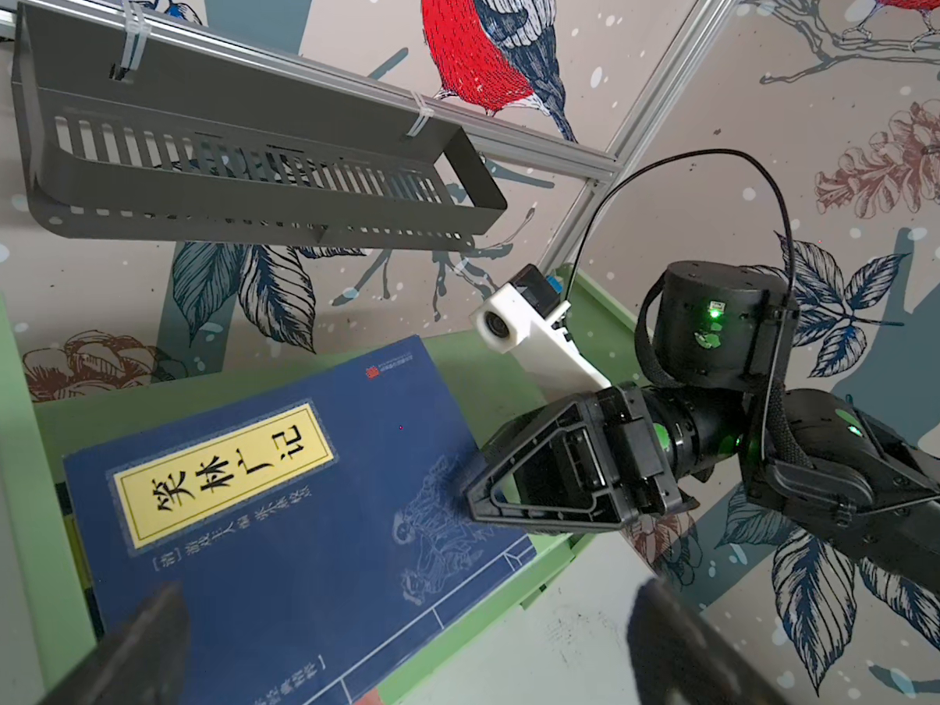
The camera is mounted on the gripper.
Query: Is the yellow label @ x=188, y=485 still farther away than 4 cm along the line the tool tip is pointing?
Result: yes
Query: For this image, determine the depth of the shelved book @ x=287, y=501. Tell me briefly.
Result: Looks like 23.5 cm.
Query: left/right distance from the fingertips to the yellow label @ x=188, y=485
Tell me briefly.
Result: 8.9 cm to the left, roughly.
Query: how much do we shift the wrist sideways to center the fingers on the shelved book @ x=287, y=501
Tell me briefly.
Result: About 5.1 cm to the left, I think.
